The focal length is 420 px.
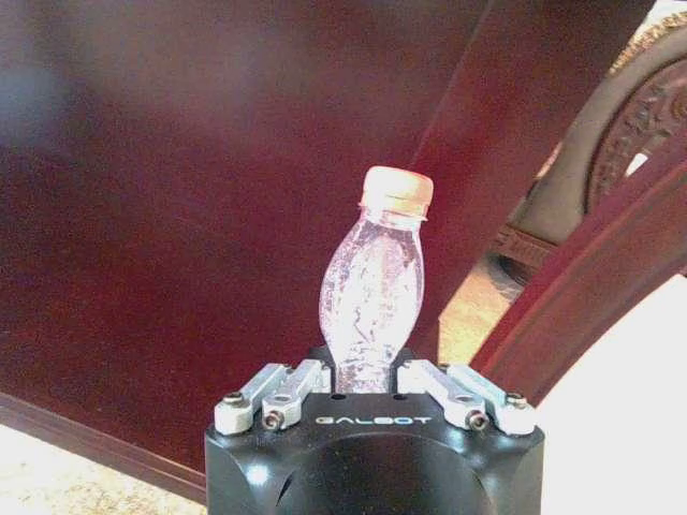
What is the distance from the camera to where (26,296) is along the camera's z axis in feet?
1.927

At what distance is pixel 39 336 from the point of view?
54.6cm
